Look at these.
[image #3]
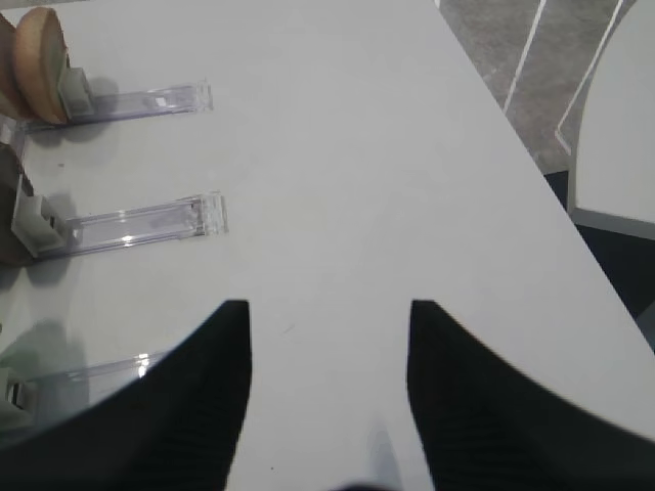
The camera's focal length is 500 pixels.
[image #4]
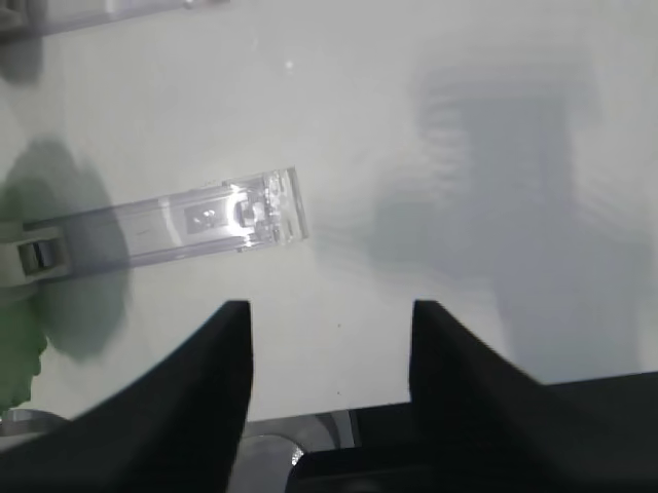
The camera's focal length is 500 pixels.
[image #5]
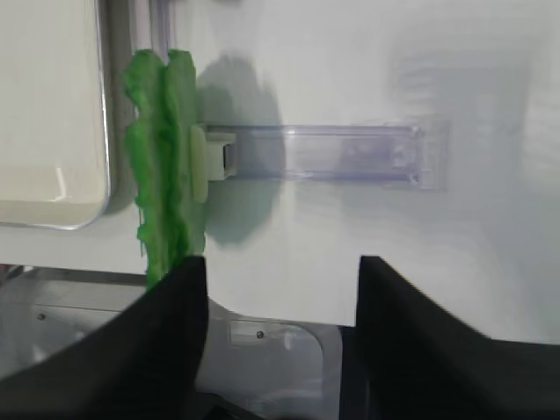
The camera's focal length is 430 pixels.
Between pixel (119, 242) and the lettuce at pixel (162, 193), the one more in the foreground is the lettuce at pixel (162, 193).
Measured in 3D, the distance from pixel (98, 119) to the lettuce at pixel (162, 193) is 13 cm.
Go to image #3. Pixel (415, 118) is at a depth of 47 cm.
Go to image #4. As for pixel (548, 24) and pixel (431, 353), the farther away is pixel (548, 24).
